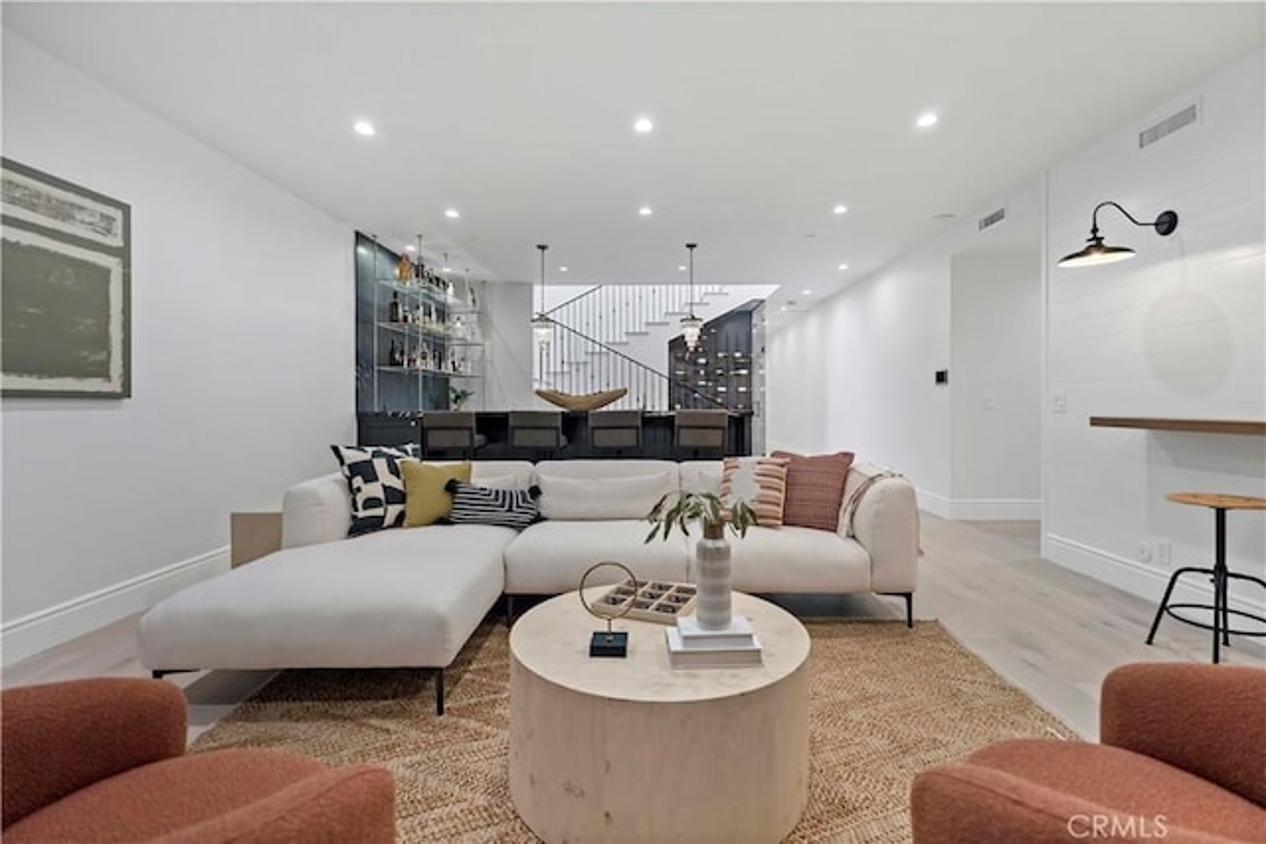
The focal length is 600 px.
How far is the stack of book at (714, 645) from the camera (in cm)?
166.8
